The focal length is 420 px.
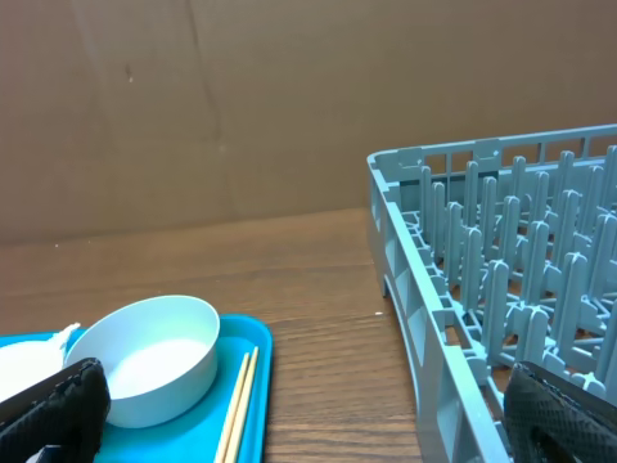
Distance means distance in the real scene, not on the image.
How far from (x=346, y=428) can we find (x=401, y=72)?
0.44m

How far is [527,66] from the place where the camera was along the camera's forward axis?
54.3cm

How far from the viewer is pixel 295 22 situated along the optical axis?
1.714 feet

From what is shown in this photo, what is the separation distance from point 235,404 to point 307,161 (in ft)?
1.24

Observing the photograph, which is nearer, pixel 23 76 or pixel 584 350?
pixel 584 350

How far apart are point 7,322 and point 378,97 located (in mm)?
533

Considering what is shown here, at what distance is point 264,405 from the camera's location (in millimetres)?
298

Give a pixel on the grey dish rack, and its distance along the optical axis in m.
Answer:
[566, 296], 0.279 m

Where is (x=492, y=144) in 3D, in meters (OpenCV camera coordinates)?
(0.227, -0.107, 0.512)

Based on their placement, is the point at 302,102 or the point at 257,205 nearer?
the point at 302,102

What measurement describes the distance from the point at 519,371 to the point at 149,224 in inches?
24.93

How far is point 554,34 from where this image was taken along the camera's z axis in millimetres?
525

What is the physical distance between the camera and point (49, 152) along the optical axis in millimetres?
598

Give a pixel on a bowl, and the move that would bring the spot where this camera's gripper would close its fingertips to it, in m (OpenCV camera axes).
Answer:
[154, 354], offset (-0.135, 0.074, 0.271)

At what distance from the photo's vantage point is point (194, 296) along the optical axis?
1.543 feet

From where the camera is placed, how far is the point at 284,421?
0.30 m

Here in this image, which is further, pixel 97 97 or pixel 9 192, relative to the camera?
pixel 9 192

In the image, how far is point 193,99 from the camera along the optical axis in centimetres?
56.5

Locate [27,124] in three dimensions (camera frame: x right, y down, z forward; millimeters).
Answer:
(-396, -151, 579)
